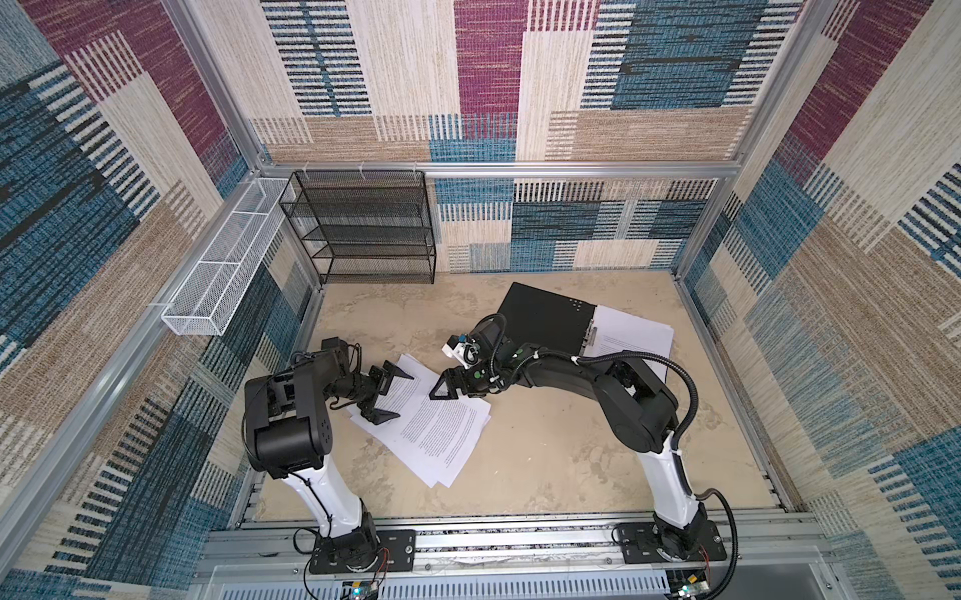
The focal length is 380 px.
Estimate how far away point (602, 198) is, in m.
1.07
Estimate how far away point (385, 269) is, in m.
1.24
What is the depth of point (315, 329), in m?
1.11
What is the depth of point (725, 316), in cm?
105.6
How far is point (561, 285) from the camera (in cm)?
121.1
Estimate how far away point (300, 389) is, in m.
0.52
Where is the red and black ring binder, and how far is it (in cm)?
(554, 322), 111.4 cm
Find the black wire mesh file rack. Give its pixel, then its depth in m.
(359, 227), 1.129 m
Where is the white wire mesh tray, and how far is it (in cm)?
(264, 206), 91.6 cm
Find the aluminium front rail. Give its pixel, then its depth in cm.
(264, 551), 76.6 cm
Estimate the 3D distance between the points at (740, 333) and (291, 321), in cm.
125.3
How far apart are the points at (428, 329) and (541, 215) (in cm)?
47.2
